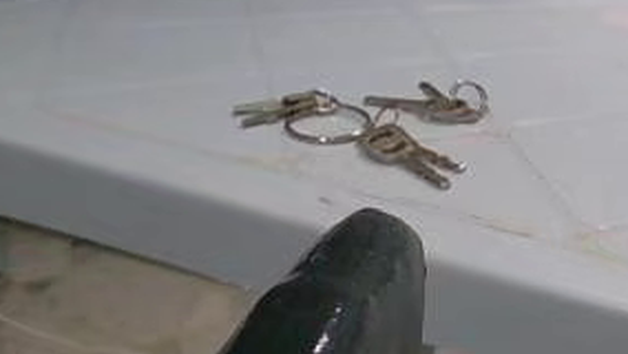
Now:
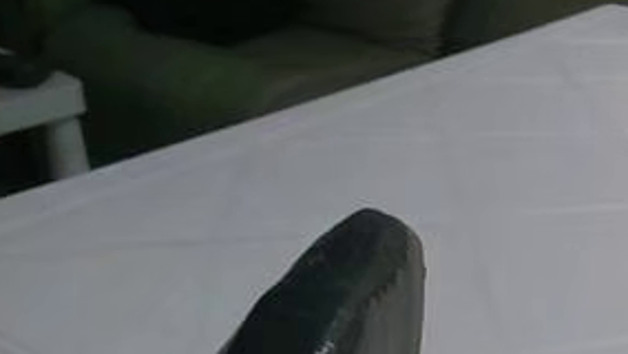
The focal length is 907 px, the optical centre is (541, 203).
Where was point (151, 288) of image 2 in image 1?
[12, 54]
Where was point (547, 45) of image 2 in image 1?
out of view
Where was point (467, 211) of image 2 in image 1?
[252, 19]
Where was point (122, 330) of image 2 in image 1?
out of view
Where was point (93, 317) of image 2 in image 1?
out of view
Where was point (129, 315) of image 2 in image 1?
out of view
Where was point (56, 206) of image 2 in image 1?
out of view
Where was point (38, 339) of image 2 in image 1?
out of view
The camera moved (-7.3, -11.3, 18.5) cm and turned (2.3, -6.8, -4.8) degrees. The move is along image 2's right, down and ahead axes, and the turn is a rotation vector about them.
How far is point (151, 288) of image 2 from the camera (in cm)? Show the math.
In image 1: (12, 54)
Lens distortion: small
Corrected for the turn = (12, 54) rotated by (-2.3, 6.8, 4.8) degrees = (162, 62)
Disparity in y = 62 - 288 = -226 px
Pixels from centre = 62 - 203 = -141 px
Depth = (focal length * move down - pixels from centre * move ahead) / disparity = (907 * (-11.3) - (-141) * 18.5) / (-226) = (-10249.1 - (-2608.5)) / (-226) = -7640.6 / (-226) = 33.8 cm
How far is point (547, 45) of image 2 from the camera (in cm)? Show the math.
In image 1: out of view, so can't triangulate
Depth ≈ 77.3 cm
